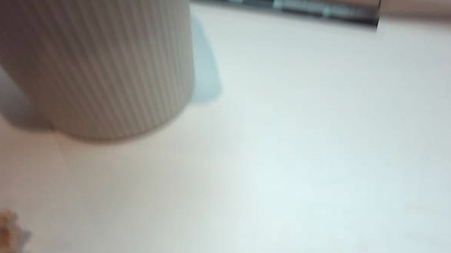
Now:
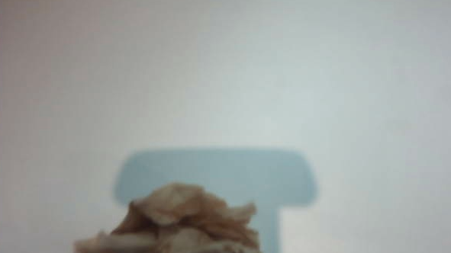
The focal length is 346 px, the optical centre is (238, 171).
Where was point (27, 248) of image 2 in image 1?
out of view
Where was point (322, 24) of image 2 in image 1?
[273, 209]
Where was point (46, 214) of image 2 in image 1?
out of view
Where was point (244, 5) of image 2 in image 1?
[237, 199]
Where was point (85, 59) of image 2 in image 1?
[160, 222]
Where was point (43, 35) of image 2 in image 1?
[140, 211]
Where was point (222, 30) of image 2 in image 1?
[227, 211]
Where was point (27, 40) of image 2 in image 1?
[132, 213]
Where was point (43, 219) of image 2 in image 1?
out of view
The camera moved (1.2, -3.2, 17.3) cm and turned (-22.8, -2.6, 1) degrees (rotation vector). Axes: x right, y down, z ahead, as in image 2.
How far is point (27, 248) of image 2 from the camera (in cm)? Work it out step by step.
In image 1: out of view, so can't triangulate
Depth by eye ≈ 14.9 cm
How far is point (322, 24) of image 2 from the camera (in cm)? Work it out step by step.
In image 1: (273, 209)
Lens distortion: small
Without the rotation = (273, 209) rotated by (22.8, 2.6, -1) degrees = (290, 67)
Disparity in y = 67 - 24 = 43 px
Pixels from centre = 67 - 171 = -104 px
Depth = (focal length · move down - pixels from centre · move ahead) / disparity = (346 · (-3.2) - (-104) · 17.3) / 43 = (-1107.2 - (-1799.2)) / 43 = 692 / 43 = 16.1 cm
